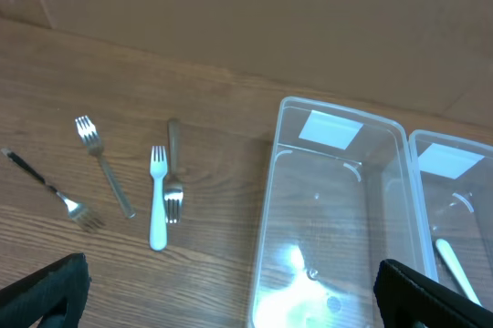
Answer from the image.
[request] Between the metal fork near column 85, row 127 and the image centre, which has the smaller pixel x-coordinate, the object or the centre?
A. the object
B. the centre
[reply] A. the object
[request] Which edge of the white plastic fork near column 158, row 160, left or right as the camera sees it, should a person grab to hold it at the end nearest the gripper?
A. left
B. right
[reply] B. right
